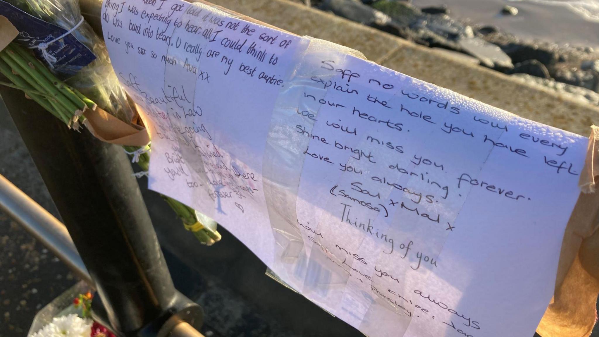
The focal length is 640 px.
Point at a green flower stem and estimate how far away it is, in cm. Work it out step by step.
Pixel: (49, 76)
Edge pixels: (10, 44), (85, 108)
Apparent size = sqrt((85 - 10)**2 + (108 - 44)**2) = 99 px
Real size ~ 10.1 cm
Depth = focal length * real size / apparent size = 640 * 10.1 / 99 = 65.3 cm
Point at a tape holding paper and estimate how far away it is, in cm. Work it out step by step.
Pixel: (294, 150)
Edge pixels: (278, 274), (311, 38)
Apparent size = sqrt((311 - 278)**2 + (274 - 38)**2) = 238 px
Real size ~ 20.9 cm
Depth = focal length * real size / apparent size = 640 * 20.9 / 238 = 56.2 cm
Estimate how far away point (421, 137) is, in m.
0.504
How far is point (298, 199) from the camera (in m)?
0.570
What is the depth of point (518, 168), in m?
0.481
